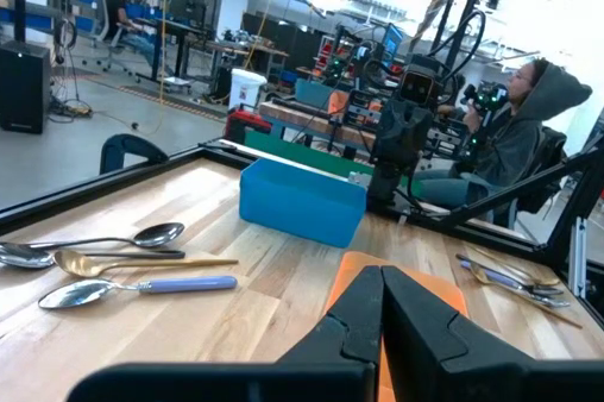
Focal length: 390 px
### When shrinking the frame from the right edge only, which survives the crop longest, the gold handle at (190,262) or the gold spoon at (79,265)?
the gold spoon

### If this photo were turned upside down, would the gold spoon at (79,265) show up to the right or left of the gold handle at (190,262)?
right

